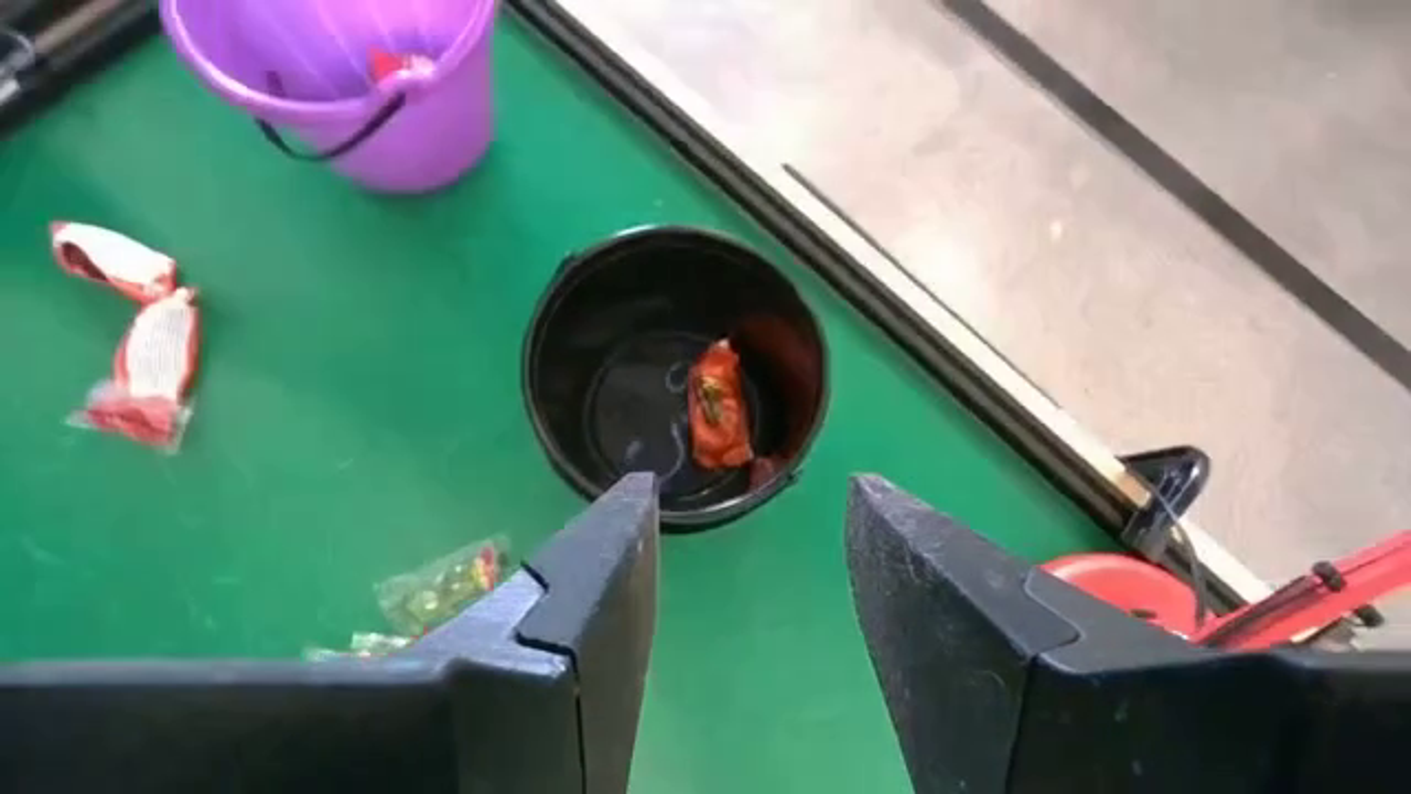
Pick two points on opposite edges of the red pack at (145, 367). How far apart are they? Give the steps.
Real size ≈ 8.7 cm
Endpoints: (126, 436), (166, 296)
Size in pixels = sqrt((166 - 126)^2 + (436 - 296)^2) = 146 px
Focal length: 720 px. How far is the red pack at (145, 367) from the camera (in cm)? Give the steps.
Distance from the camera = focal length * real size / size in pixels = 720 * 8.7 / 146 = 42.9 cm
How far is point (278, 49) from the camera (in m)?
0.434
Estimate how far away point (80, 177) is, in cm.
47.5
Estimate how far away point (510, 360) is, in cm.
46.0
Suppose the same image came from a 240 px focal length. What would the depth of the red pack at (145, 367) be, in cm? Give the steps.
Distance from the camera = focal length * real size / size in pixels = 240 * 8.7 / 146 = 14.3 cm
